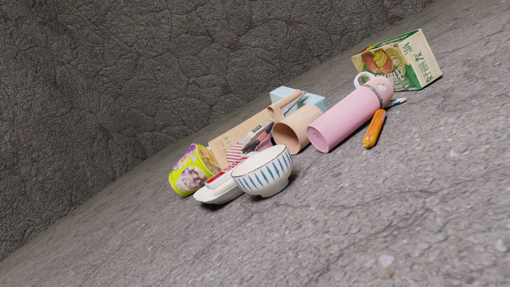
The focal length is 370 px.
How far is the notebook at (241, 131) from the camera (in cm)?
102.3
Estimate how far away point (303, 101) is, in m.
0.945
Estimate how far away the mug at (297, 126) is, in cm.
84.5
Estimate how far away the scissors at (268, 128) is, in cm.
89.9
